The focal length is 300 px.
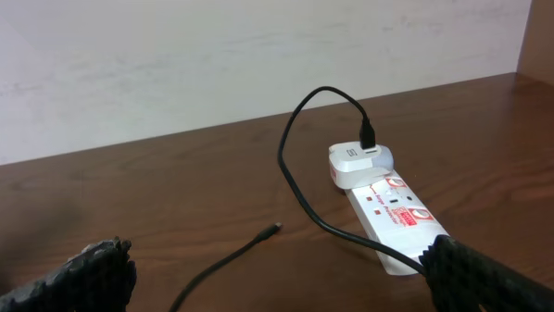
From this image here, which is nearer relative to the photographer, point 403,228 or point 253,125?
point 403,228

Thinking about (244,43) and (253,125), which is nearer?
(244,43)

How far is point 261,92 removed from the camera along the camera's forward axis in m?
0.590

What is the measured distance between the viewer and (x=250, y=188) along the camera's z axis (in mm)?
417

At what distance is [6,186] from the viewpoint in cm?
53.3

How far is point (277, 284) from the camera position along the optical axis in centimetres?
28.0

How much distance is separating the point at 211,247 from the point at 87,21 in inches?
17.39

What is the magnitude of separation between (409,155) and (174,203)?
1.101ft

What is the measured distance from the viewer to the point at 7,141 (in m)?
0.581

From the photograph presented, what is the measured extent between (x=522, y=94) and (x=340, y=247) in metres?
0.478

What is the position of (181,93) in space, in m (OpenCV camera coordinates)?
(-0.184, -0.119, 0.572)

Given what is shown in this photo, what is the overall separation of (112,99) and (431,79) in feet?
2.078

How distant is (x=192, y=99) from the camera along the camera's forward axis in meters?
0.580

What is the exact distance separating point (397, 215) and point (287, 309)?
0.448ft

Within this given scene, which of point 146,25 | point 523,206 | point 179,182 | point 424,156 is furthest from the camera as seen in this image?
point 146,25

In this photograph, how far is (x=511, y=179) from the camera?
354mm

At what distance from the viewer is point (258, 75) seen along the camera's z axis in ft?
1.879

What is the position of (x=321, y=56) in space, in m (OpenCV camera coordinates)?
(0.083, -0.189, 0.569)

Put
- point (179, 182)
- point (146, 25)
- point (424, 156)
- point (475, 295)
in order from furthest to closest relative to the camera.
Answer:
1. point (146, 25)
2. point (179, 182)
3. point (424, 156)
4. point (475, 295)

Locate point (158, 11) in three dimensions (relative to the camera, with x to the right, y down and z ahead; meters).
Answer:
(-0.199, -0.244, 0.501)

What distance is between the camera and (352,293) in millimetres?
261

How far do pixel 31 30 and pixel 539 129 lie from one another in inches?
31.86
